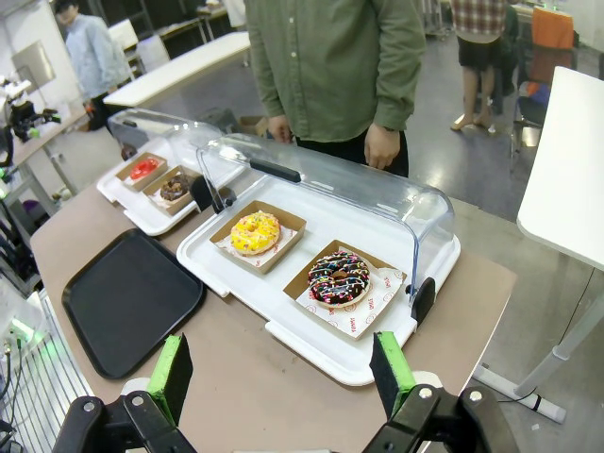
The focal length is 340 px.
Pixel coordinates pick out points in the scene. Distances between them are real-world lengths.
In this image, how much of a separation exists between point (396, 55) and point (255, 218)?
443 millimetres

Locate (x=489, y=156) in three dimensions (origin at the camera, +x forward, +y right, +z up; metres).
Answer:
(2.058, 1.282, 0.530)

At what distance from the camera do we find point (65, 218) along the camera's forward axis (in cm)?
89.4

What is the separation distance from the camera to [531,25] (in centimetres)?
164.7

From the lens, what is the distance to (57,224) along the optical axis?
88.4cm

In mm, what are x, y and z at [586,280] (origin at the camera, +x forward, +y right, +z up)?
(1168, 1308, -218)

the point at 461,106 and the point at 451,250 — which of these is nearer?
the point at 451,250

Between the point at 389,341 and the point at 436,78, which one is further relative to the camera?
the point at 436,78

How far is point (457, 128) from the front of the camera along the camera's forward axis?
235.6cm

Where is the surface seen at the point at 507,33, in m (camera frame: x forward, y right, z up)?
(1.905, 1.531, 1.495)

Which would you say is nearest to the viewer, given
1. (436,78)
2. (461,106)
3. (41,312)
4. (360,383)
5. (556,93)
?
(360,383)

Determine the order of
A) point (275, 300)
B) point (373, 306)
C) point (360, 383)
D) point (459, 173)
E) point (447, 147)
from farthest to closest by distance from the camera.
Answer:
point (447, 147), point (459, 173), point (275, 300), point (373, 306), point (360, 383)

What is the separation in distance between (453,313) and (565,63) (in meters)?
2.305

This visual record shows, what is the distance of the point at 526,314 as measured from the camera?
3.833 feet

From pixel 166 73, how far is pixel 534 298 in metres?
2.210

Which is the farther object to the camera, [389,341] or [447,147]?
[447,147]

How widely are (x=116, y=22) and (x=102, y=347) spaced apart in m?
4.949

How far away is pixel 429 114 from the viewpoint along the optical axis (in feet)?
8.508

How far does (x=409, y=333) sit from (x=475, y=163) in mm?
1983

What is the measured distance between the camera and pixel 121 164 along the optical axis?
997mm

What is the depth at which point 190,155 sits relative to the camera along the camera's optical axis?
701 mm

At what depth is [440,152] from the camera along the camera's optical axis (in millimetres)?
2201

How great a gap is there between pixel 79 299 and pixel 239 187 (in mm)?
450
